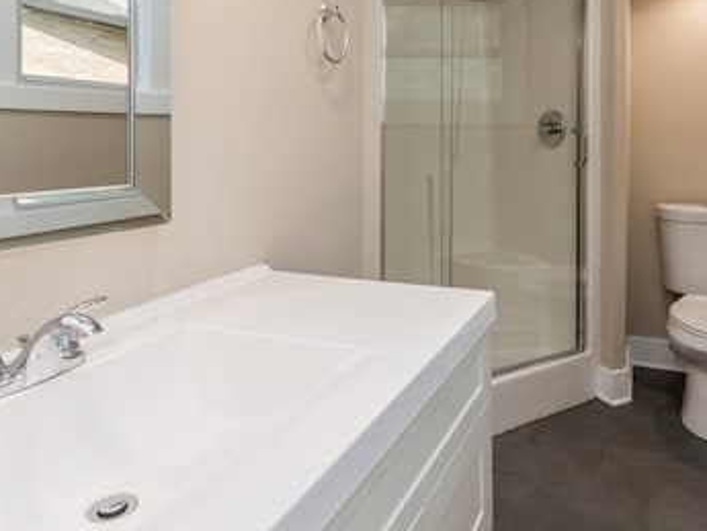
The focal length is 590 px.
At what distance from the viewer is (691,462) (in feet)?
6.81

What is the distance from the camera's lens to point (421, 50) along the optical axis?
2.32 m

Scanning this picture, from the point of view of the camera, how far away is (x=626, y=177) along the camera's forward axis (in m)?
2.45

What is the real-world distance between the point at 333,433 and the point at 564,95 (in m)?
2.28

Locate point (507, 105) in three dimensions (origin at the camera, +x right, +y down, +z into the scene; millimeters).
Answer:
(728, -756, 2636)

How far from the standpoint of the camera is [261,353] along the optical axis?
3.31 feet

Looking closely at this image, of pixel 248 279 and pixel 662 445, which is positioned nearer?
pixel 248 279

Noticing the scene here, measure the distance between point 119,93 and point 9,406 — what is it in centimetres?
54

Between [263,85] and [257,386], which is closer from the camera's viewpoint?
[257,386]

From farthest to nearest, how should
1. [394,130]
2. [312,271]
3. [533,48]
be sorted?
[533,48] > [394,130] > [312,271]

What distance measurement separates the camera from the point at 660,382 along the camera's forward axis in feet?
8.98

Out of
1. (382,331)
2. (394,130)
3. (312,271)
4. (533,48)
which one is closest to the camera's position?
(382,331)

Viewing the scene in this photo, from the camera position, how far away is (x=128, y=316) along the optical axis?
1095 millimetres

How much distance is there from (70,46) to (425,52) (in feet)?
5.46

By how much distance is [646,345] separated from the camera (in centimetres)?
290

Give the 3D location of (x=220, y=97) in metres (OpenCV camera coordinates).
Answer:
(-0.29, -0.37, 1.30)

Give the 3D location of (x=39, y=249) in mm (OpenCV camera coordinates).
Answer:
(-471, -32, 959)

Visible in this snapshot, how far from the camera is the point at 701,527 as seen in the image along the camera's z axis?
5.74 ft

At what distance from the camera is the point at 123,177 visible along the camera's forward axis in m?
1.08

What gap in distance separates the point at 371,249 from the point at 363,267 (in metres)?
0.07

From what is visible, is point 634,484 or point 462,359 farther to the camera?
point 634,484

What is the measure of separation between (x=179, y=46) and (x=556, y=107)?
6.15 feet

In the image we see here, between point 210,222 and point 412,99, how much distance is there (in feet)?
4.12
